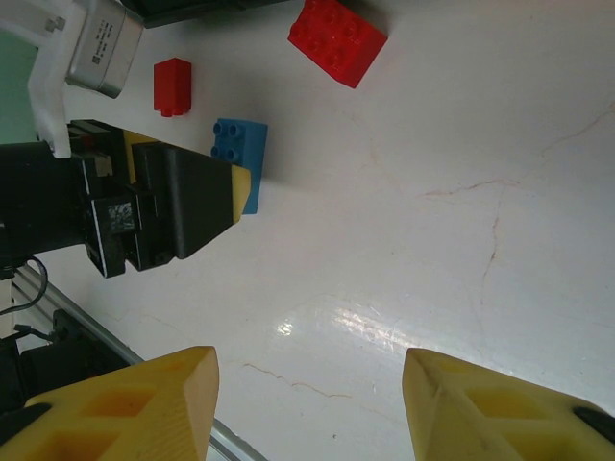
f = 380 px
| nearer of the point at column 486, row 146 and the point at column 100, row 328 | The point at column 486, row 146. |
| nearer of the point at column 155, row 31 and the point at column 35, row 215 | The point at column 35, row 215. |
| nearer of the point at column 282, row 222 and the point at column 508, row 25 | The point at column 508, row 25. |
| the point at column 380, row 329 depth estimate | 22 centimeters. |
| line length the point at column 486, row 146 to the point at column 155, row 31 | 31 centimeters. |
